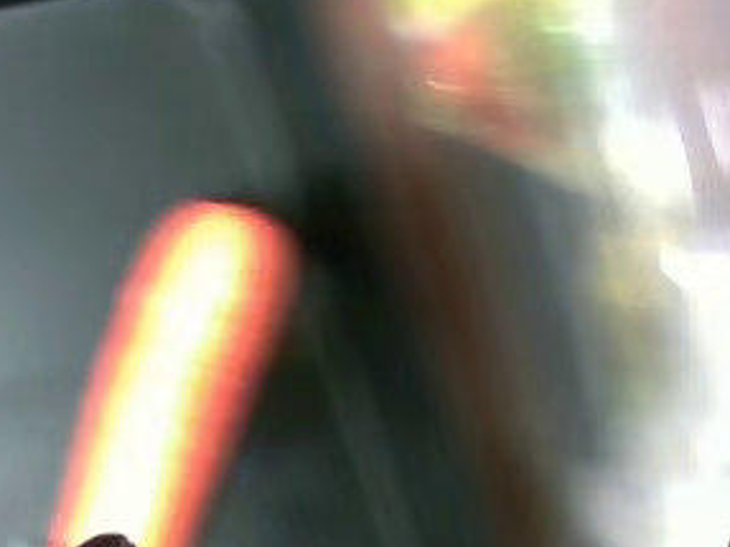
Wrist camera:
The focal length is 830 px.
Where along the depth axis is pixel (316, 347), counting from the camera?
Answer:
234 millimeters
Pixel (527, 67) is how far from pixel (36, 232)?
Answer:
150 millimeters
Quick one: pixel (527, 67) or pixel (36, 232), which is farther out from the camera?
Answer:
pixel (527, 67)
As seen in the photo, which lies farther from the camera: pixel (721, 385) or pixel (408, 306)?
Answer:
pixel (721, 385)
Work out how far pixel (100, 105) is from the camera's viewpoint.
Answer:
218 millimeters
